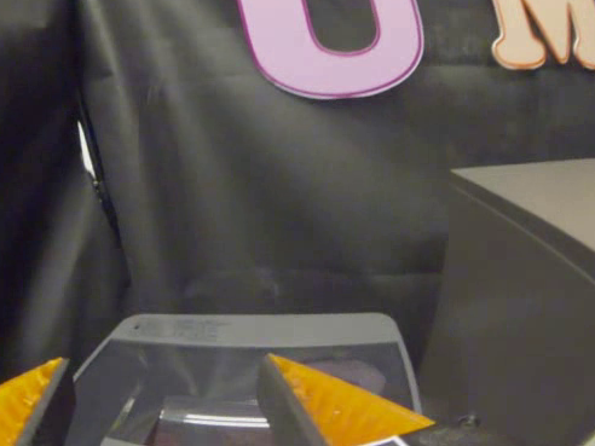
Query: Can you estimate how far the surface at (x=336, y=41) is from the surface at (x=163, y=143)?
A. 8.3 cm
B. 2.1 cm
C. 16.6 cm
D. 4.2 cm
Result: C. 16.6 cm
Query: Can you estimate how far the surface at (x=351, y=53) is from the surface at (x=143, y=126)?
A. 17.7 cm
B. 31.8 cm
Result: A. 17.7 cm
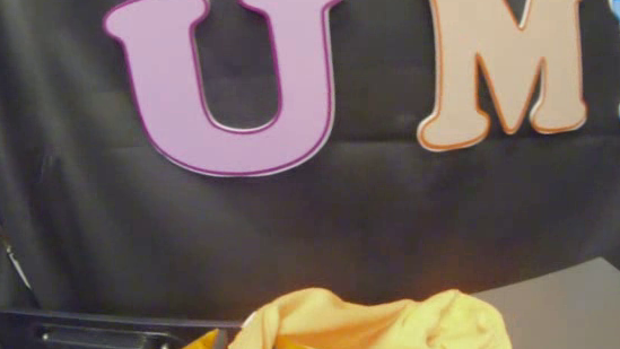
Query: Can you estimate how far the surface at (x=399, y=146) is from the surface at (x=236, y=149)?
A. 11.2 cm
B. 21.4 cm
C. 40.9 cm
Result: B. 21.4 cm
Query: Can you estimate how far the surface at (x=485, y=156) is from the surface at (x=111, y=244)?
A. 120.4 cm
B. 58.1 cm
Result: B. 58.1 cm
